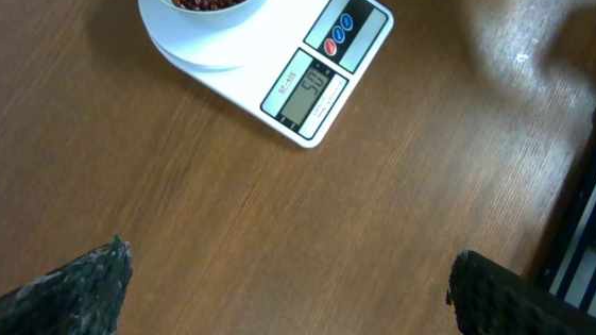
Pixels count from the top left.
**Question:** Still short of the scale at 282,63 after the jaws advance 0.4 m straight ahead? True or false?
**Answer:** False.

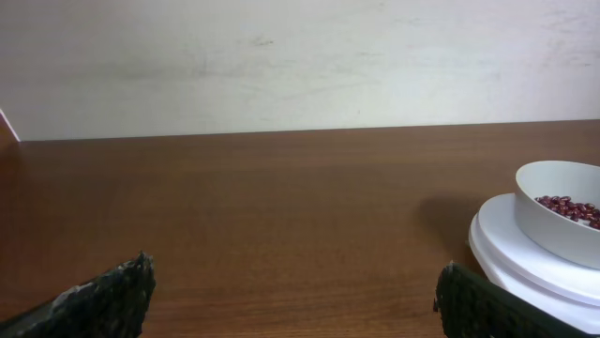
**Question:** Still short of the bowl at 547,177 after the jaws advance 0.13 m straight ahead? True or false?
**Answer:** True.

